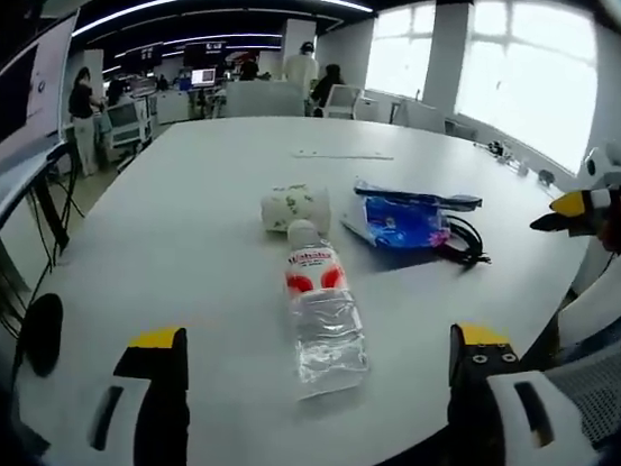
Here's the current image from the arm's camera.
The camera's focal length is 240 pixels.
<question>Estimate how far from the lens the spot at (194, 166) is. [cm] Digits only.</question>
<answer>47.7</answer>
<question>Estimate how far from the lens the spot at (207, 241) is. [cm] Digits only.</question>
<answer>28.4</answer>
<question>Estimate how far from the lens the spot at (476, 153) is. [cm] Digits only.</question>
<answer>99.9</answer>
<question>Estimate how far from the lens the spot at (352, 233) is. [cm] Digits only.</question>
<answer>32.5</answer>
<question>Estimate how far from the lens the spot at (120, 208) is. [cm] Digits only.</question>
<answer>32.2</answer>
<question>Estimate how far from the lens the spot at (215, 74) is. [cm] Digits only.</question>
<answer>269.1</answer>
